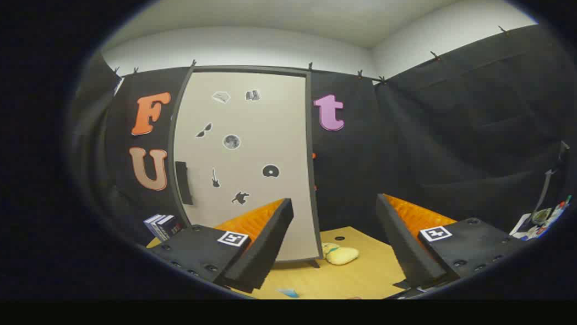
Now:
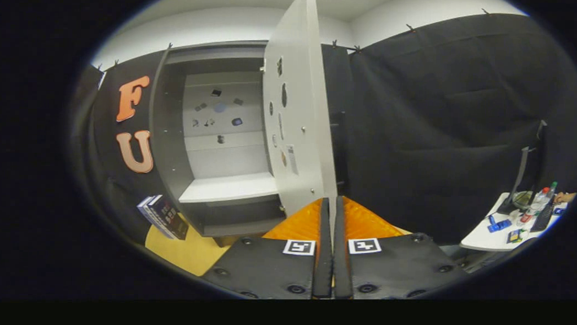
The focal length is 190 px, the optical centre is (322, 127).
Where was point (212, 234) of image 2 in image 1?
hidden
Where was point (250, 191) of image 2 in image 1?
hidden
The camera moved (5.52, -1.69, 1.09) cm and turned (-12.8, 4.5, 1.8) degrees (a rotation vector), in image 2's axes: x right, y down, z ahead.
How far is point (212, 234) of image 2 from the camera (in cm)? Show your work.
In image 1: hidden, so can't triangulate
Estimated depth ≈ 47.9 cm
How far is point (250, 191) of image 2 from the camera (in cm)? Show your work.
In image 1: hidden, so can't triangulate
Estimated depth ≈ 55.9 cm
